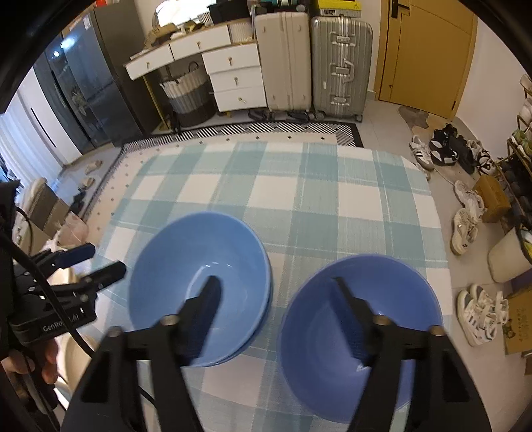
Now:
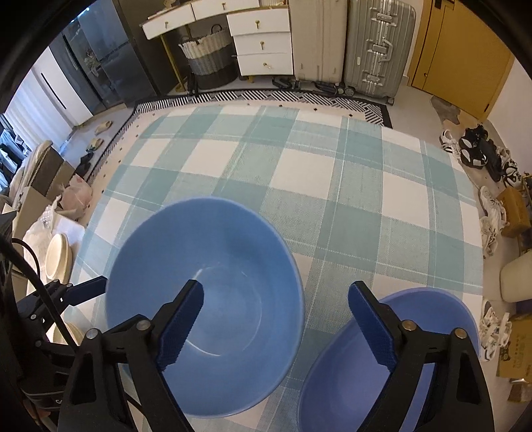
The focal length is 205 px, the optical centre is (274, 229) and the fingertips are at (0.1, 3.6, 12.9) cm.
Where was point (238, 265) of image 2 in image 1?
[227, 263]
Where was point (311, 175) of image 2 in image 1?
[279, 193]
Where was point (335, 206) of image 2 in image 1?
[300, 214]
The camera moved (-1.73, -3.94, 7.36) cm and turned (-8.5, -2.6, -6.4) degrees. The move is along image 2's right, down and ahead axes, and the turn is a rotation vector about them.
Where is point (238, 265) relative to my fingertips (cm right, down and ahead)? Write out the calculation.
Match in image 1: (227, 263)
Lens distortion: small
With the camera's turn undone = (227, 263) rotated by (8.5, 2.6, 6.4) degrees = (235, 227)
Disparity in y = 227 − 265 = -38 px
Pixels from centre = 227 − 229 = -2 px
Depth = (focal length × move down − pixels from centre × move ahead) / disparity = (205 × (-3.94) − (-2) × 7.36) / (-38) = (-807.7 − (-14.72)) / (-38) = -792.98 / (-38) = 20.9 cm
Right of the camera = (x − centre x) × depth / focal length = (238 − 274) × 20.9 / 205 = -3.7 cm
Down from the camera = (y − centre y) × depth / focal length = (265 − 229) × 20.9 / 205 = 3.7 cm
Offset = (right, down, depth) − fingertips = (-3.7, 3.7, 20.9) − (0.1, 3.6, 12.9) = (-3.8, 0.1, 8.0) cm
Between the fingers? no
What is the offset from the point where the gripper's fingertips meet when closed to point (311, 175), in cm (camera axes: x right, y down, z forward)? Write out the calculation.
Match in image 1: (279, 193)
Lens distortion: too large to triangulate
Depth ≈ 28.4 cm
Right of the camera ≈ 5.4 cm
Down from the camera ≈ -7.8 cm
Offset = (right, down, depth) − fingertips = (5.4, -7.8, 28.4) − (0.1, 3.6, 12.9) = (5.3, -11.4, 15.5) cm
Between the fingers? no
